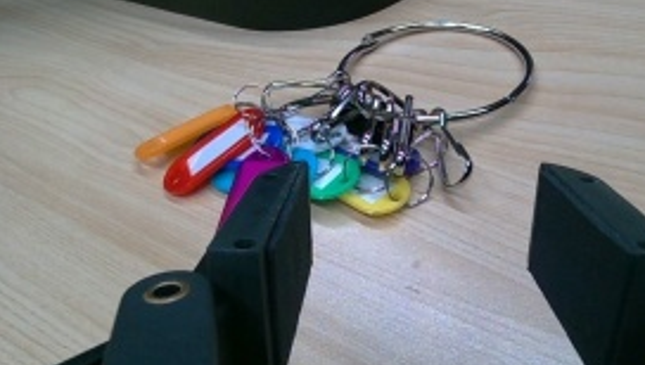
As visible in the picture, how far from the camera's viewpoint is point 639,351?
7.1cm

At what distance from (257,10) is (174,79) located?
5.7 cm

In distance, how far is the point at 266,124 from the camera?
0.200m

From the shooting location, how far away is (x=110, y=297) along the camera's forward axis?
176 mm

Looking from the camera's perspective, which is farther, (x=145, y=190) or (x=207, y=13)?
(x=207, y=13)

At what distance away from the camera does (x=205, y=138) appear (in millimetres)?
211

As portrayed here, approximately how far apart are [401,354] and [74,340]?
3.96 inches

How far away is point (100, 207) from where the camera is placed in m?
0.207

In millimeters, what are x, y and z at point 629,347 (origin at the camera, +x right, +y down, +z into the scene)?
(45, 24, 71)

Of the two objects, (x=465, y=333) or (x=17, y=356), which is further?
(x=17, y=356)

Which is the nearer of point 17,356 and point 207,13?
point 17,356

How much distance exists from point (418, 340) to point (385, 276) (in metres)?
0.024

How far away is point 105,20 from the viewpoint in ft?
1.069

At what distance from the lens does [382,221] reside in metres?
0.175

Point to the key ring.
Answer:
(437, 79)

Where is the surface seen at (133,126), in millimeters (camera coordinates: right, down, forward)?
(-83, -25, 242)

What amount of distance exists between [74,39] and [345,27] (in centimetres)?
16.0

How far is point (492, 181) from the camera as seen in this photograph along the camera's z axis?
17.9 centimetres
